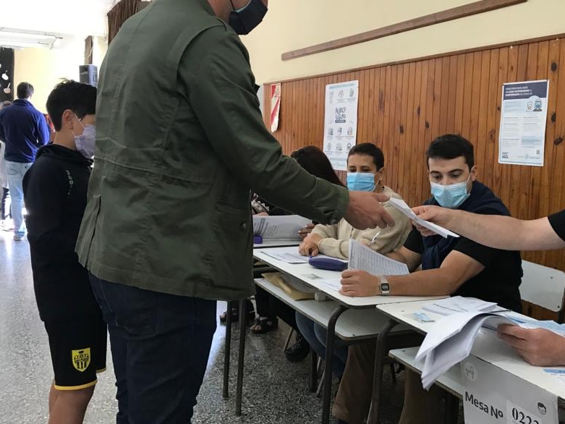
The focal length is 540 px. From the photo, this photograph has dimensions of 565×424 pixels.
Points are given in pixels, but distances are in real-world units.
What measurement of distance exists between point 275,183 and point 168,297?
32cm

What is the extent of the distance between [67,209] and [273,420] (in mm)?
1307

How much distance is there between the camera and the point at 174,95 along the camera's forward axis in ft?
3.51

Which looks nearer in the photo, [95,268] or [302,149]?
[95,268]

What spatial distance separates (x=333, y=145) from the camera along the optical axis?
4100 millimetres

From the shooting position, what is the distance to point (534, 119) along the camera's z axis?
248cm

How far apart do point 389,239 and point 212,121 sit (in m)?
1.62

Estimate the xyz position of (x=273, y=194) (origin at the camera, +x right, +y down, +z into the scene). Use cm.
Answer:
(-2, -4, 114)

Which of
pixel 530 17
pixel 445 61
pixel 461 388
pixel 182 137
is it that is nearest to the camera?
pixel 182 137

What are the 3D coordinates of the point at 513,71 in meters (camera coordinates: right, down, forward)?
(1.10, -0.67, 2.56)

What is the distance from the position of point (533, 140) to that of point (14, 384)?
2700mm

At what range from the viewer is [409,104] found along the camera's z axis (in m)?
3.26

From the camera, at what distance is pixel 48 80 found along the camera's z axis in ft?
44.6

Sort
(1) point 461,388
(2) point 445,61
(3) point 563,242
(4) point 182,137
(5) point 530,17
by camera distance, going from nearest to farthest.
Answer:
(4) point 182,137
(1) point 461,388
(3) point 563,242
(5) point 530,17
(2) point 445,61

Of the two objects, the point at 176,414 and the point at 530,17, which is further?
the point at 530,17

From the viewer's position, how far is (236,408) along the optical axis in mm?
2395

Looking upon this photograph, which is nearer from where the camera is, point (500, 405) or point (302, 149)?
point (500, 405)

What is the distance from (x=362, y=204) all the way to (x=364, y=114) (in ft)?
8.35

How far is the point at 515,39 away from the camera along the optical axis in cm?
255

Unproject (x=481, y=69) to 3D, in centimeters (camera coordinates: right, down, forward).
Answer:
(101, -73, 274)

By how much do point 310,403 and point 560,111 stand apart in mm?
1716

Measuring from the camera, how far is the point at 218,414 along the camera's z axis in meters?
2.38

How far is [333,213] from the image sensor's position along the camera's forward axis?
1.20 m
